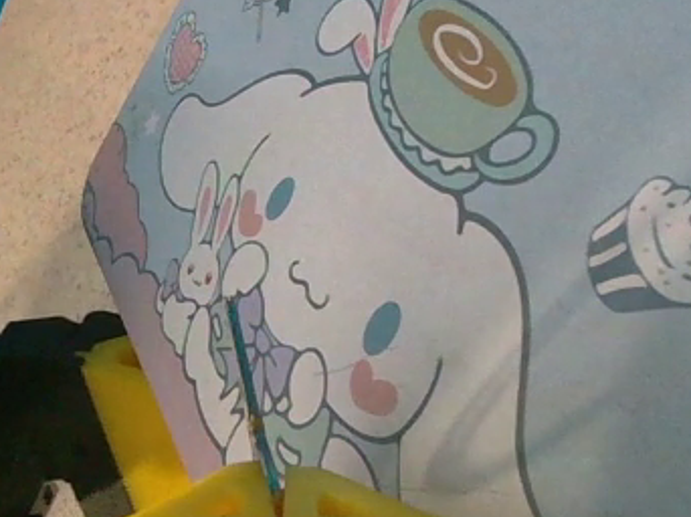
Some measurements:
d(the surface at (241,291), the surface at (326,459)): 36 millimeters
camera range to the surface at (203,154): 157 millimeters
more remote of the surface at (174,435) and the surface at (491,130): the surface at (174,435)
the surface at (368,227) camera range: 117 millimeters
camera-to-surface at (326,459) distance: 112 millimeters
